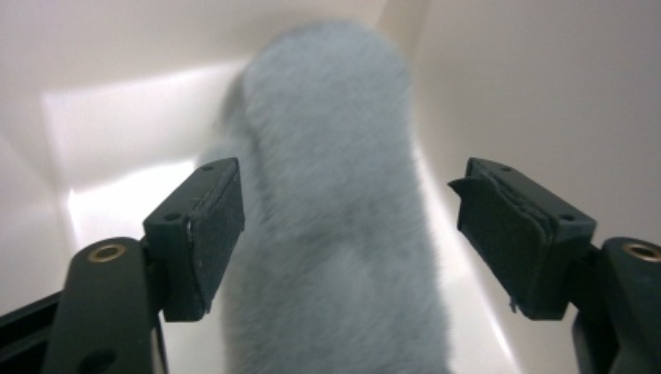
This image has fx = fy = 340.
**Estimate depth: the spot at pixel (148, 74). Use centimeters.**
21.6 cm.

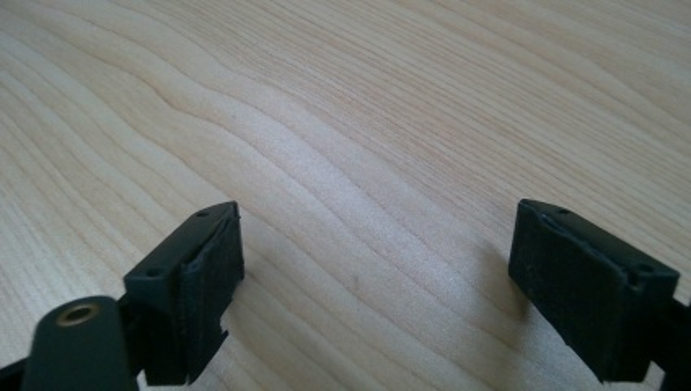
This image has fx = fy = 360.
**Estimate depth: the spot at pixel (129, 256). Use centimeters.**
10.5 cm.

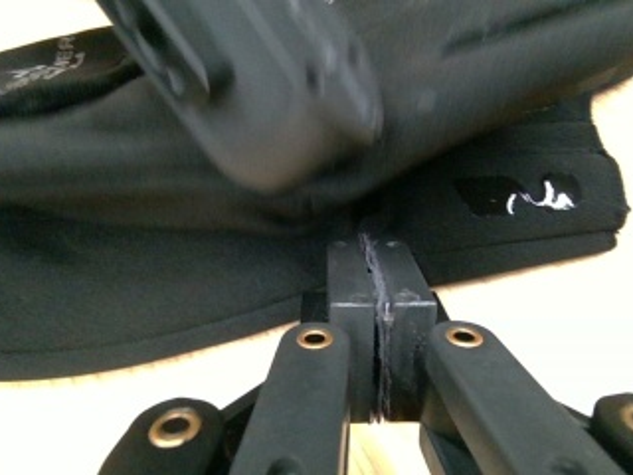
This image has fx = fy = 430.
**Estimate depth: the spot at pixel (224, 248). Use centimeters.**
14.7 cm.

